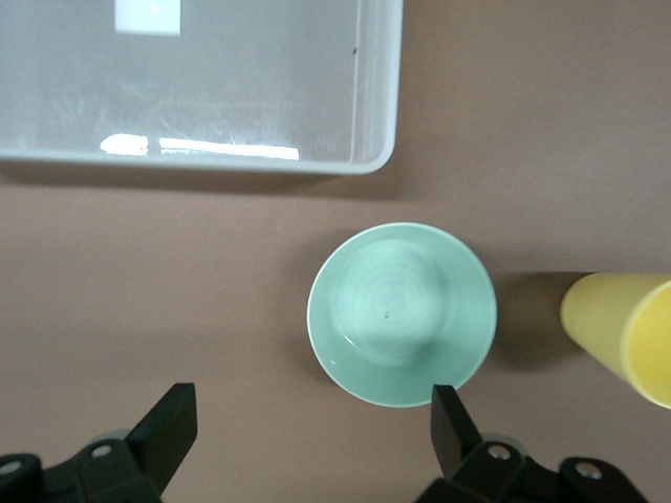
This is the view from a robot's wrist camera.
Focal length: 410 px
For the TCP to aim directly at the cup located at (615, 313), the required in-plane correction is seventeen centimetres to the right and two centimetres up.
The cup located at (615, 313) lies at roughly twenty-three centimetres from the camera.
